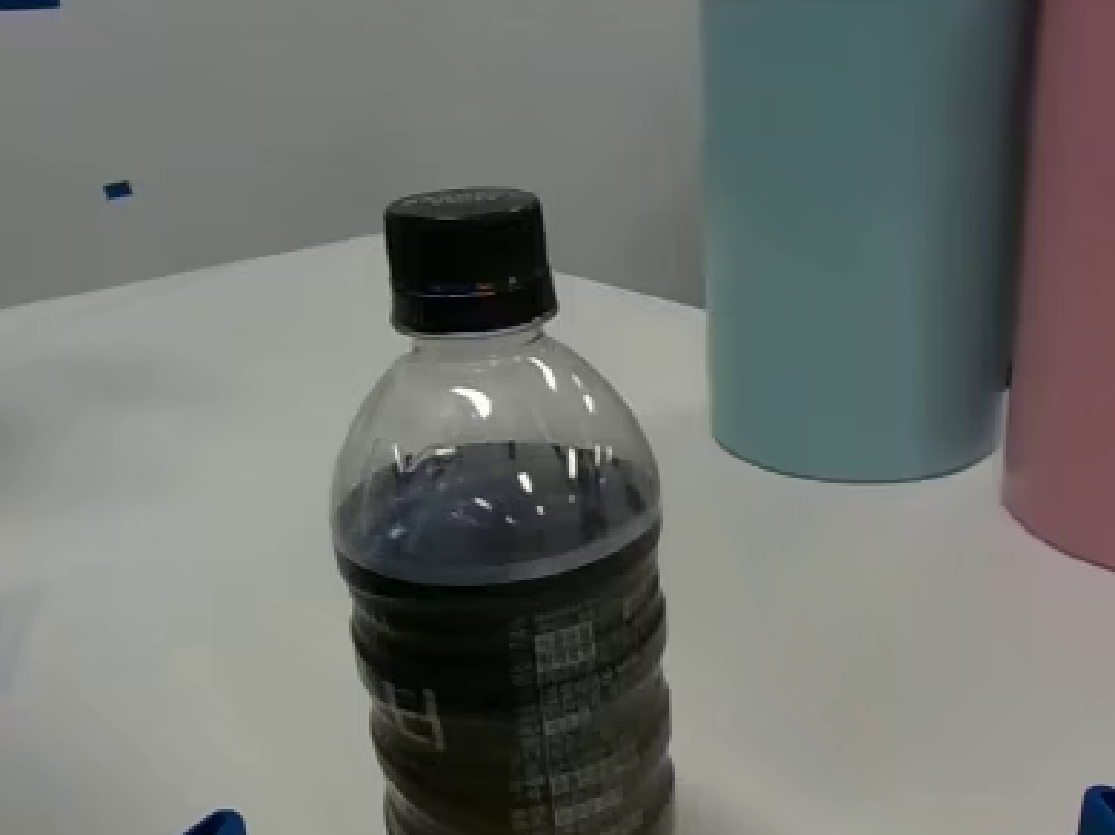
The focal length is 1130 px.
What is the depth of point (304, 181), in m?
1.460
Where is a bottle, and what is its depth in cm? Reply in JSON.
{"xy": [516, 621], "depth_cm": 21.5}
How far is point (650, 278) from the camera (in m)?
1.961
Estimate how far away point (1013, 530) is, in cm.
48.1
